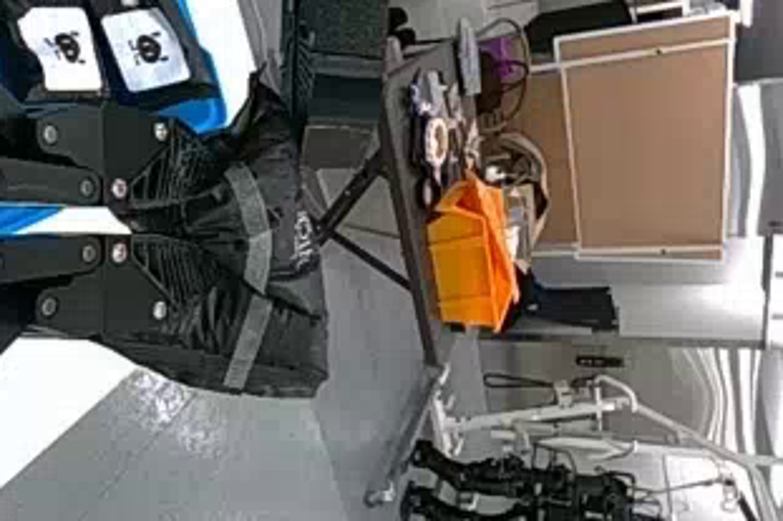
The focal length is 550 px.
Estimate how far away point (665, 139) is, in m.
3.191
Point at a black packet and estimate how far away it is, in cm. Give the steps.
Position in the image: (157, 66)
Edges: (102, 41), (182, 15)
Span in pixels = √((182 − 102)² + (41 − 15)²) = 84 px
Physical span ≈ 7.1 cm
Distance from the camera = focal length × physical span / span in pixels = 550 × 7.1 / 84 = 46.5 cm
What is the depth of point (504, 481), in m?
2.683
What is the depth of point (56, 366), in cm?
44.8
